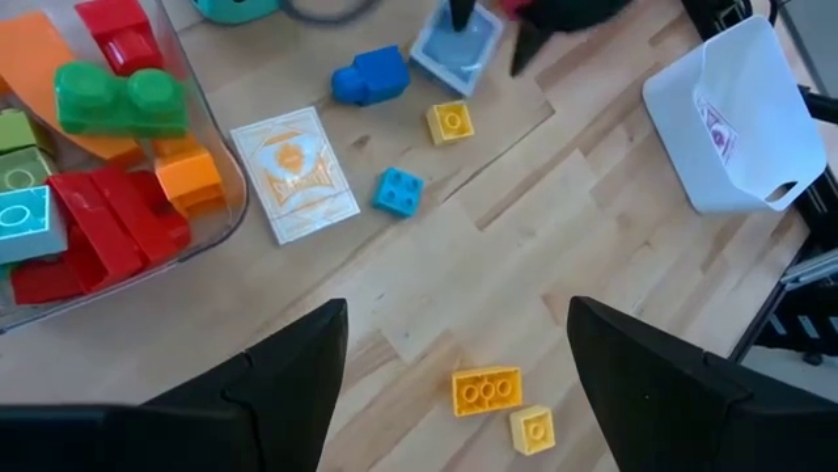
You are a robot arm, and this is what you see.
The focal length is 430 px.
- Cutting the photo along a vertical line between the small yellow block seen at (530, 421) and the small teal block seen at (397, 197), which half, left or right, would the small teal block seen at (397, 197) end up in?
- Left.
- To pan the camera from the small yellow block seen at (530, 421) toward the orange-printed card seen at (301, 184), which way should it not turn, left or right?
- Right.
- If a scanner swept across the photo starting from its left edge, which would it reach first, the orange block seen at (33, 45) or the orange-printed card seen at (301, 184)?
- The orange block.
- Which vertical edge of the frame is not the closest one to the orange block seen at (33, 45), right or left?
- Right.
